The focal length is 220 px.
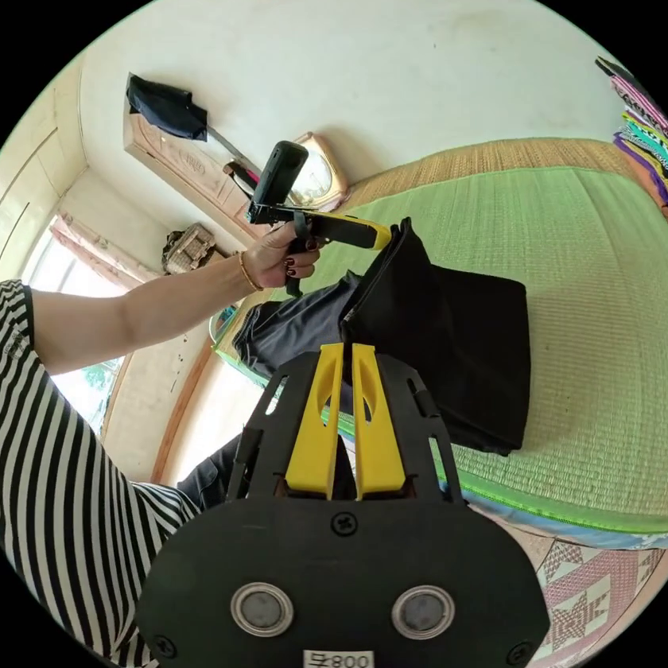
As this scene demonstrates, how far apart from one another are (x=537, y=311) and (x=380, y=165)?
33.70 inches

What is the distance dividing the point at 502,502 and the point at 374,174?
1.076 meters

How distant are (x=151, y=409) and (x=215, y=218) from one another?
229.6cm

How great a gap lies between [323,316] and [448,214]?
359mm

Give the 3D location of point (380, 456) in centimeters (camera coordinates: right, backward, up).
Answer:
(1.5, -6.3, -3.8)

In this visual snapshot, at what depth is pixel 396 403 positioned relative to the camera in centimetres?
8.0

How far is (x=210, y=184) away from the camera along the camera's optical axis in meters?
1.303

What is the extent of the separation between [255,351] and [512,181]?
0.761m

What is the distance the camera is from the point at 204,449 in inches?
63.82

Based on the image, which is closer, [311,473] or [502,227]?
[311,473]

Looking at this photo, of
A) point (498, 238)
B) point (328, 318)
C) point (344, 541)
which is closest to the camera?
point (344, 541)

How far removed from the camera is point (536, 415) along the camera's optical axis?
0.536 ft

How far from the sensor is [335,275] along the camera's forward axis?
1.842 ft

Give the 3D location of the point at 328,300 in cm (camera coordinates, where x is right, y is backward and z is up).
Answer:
(-1.1, -47.3, 7.0)

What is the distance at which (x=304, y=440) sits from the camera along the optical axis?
69 mm

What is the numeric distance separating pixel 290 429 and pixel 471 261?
38.2cm

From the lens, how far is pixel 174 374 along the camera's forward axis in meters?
2.309

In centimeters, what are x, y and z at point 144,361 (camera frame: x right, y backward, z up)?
(-224.2, -207.0, -27.4)

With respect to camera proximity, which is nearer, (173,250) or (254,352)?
(254,352)

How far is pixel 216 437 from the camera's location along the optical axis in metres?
1.572

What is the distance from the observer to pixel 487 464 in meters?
0.172

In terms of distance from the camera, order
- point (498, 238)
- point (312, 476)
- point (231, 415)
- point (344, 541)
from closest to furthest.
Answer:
point (344, 541) < point (312, 476) < point (498, 238) < point (231, 415)
